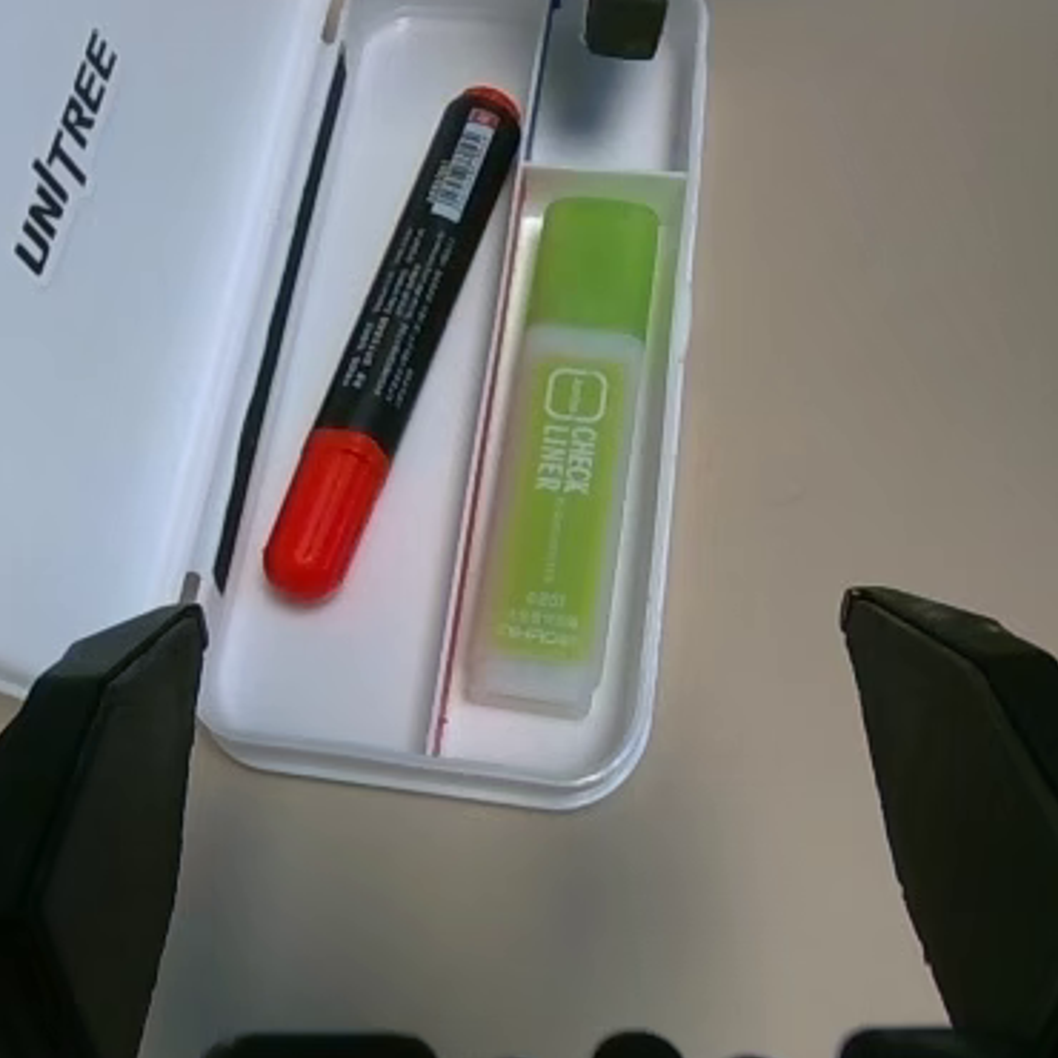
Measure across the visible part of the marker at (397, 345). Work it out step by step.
Actual size ≈ 1.7 cm
Edge pixels: (355, 329), (432, 360)
Size in the image = √((432 - 355)² + (360 - 329)²) = 83 px
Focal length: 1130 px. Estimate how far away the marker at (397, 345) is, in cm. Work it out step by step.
Distance = focal length · actual size / size in the image = 1130 · 1.7 / 83 = 23.1 cm
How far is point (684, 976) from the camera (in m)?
0.193
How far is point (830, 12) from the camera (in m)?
0.275
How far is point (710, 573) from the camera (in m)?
0.221
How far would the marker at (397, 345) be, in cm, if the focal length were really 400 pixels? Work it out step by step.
Distance = focal length · actual size / size in the image = 400 · 1.7 / 83 = 8.2 cm
